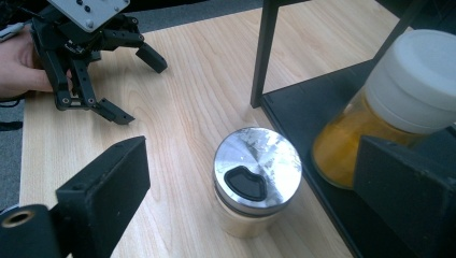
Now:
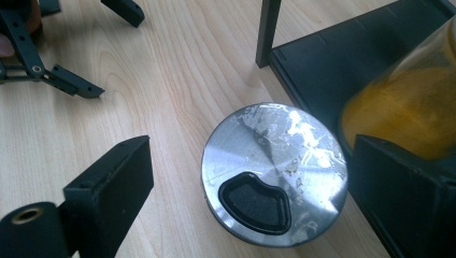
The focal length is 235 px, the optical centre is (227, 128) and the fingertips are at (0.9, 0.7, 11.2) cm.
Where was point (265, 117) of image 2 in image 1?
[254, 135]
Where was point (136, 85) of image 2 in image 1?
[156, 117]
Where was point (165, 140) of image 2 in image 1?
[177, 160]
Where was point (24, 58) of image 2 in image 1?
[83, 93]
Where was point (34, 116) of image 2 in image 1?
[75, 137]
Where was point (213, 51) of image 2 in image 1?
[217, 94]
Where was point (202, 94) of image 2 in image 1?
[208, 125]
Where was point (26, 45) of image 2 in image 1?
[86, 84]
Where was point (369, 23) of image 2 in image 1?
[336, 78]
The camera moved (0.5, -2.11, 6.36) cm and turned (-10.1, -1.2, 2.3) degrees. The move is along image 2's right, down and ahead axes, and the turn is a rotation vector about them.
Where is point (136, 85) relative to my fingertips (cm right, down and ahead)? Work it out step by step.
In image 1: (156, 117)
Lens distortion: small
With the camera's turn undone = (156, 117) rotated by (10.1, 1.2, -2.3) degrees = (159, 78)
Shift in x = 159 - 136 = 23 px
Pixels from centre = 159 - 227 = -68 px
Depth = (focal length * move right - pixels from centre * move ahead) / shift = (235 * 0.5 - (-68) * 6.36) / 23 = (117.5 - (-432.48)) / 23 = 549.98 / 23 = 23.9 cm
Right of the camera = (x - centre x) * depth / focal length = (136 - 227) * 23.9 / 235 = -9.3 cm
Down from the camera = (y - centre y) * depth / focal length = (85 - 128) * 23.9 / 235 = -4.4 cm
Offset = (right, down, depth) - fingertips = (-9.3, -4.4, 23.9) - (0.9, 0.7, 11.2) = (-10.2, -5.1, 12.7) cm
Is that point where the fingertips would close? no
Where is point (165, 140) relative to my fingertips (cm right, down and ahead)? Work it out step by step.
In image 1: (177, 160)
Lens distortion: small
With the camera's turn undone = (177, 160) rotated by (10.1, 1.2, -2.3) degrees = (183, 120)
Shift in y = 120 - 140 = -20 px
Pixels from centre = 120 - 128 = -8 px
Depth = (focal length * move down - pixels from centre * move ahead) / shift = (235 * (-2.11) - (-8) * 6.36) / (-20) = (-495.85 - (-50.88)) / (-20) = -444.97 / (-20) = 22.2 cm
Right of the camera = (x - centre x) * depth / focal length = (165 - 227) * 22.2 / 235 = -5.9 cm
Down from the camera = (y - centre y) * depth / focal length = (140 - 128) * 22.2 / 235 = 1.1 cm
Offset = (right, down, depth) - fingertips = (-5.9, 1.1, 22.2) - (0.9, 0.7, 11.2) = (-6.8, 0.4, 11.0) cm
Is that point where the fingertips would close? no
